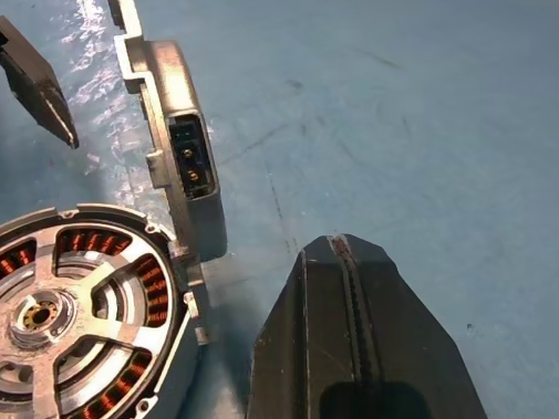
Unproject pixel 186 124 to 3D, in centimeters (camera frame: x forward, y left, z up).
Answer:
(10.1, 2.1, 2.0)

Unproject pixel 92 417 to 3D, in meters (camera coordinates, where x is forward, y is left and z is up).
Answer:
(0.124, 0.053, -0.059)

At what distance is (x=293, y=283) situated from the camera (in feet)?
0.271

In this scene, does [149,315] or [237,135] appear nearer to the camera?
[149,315]

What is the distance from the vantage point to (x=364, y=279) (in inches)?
3.05

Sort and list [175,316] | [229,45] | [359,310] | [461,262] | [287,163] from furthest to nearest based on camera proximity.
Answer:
[229,45]
[287,163]
[461,262]
[175,316]
[359,310]

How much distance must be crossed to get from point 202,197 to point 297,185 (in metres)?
0.108

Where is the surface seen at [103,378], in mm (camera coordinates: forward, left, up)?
(129, 52, -50)

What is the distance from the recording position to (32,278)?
152 mm

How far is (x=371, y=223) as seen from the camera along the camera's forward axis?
0.201 meters

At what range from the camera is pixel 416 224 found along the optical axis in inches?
7.87

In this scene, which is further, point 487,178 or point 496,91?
point 496,91

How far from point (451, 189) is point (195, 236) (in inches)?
5.72

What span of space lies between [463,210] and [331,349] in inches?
6.36

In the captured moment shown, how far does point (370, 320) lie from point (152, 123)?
0.065 metres

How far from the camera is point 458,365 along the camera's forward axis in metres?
0.065

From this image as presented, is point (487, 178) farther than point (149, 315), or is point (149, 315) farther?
point (487, 178)

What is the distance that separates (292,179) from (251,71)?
10.2cm

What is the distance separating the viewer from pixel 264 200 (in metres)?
0.211

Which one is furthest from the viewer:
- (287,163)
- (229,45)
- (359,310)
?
(229,45)

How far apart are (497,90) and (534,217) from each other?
0.101 metres

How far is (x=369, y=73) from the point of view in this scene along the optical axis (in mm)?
280

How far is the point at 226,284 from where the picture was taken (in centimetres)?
18.3
